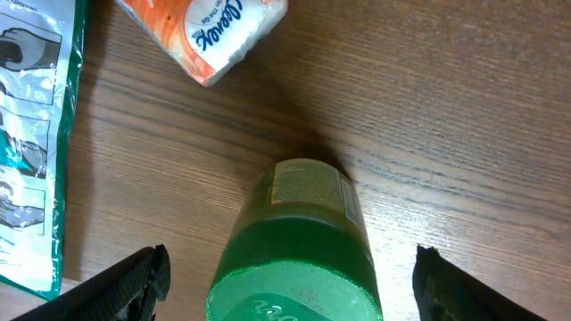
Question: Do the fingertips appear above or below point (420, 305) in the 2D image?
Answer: Above.

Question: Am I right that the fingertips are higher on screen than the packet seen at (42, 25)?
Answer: No.

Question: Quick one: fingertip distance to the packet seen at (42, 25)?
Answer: 16.0 centimetres.

